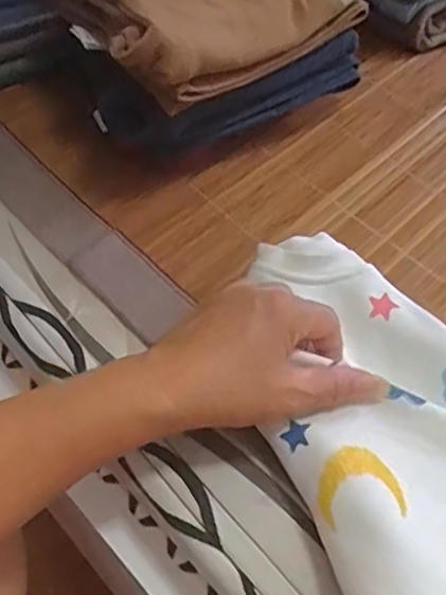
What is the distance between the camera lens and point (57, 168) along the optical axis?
0.488 metres

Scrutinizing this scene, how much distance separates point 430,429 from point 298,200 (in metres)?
0.198

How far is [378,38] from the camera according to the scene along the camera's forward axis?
61.1 cm

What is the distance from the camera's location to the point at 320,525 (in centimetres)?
35.5

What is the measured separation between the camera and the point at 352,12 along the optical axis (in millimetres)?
496

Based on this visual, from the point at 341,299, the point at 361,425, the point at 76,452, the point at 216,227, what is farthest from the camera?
the point at 216,227

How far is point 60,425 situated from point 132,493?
0.387 feet

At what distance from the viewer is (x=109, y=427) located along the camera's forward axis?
32.4 cm

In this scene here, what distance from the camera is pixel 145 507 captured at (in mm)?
411

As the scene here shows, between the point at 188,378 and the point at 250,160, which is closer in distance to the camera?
the point at 188,378

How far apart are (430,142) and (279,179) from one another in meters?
0.140

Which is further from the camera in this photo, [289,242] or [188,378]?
[289,242]

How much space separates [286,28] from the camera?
1.519ft

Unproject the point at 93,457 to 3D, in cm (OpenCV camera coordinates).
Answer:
(-6.6, 8.1, 32.5)

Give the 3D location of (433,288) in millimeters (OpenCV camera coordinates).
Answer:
(145, -7, 475)

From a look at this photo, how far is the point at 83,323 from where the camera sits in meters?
0.426

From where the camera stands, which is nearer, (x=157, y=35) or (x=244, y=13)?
(x=157, y=35)

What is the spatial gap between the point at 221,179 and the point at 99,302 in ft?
0.467

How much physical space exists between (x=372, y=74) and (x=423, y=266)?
213 millimetres

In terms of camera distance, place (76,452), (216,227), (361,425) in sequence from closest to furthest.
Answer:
(76,452) → (361,425) → (216,227)

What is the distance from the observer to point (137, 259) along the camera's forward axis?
451mm

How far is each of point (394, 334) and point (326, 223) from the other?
4.20 inches

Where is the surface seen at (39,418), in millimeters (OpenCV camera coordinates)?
(-91, 60, 315)
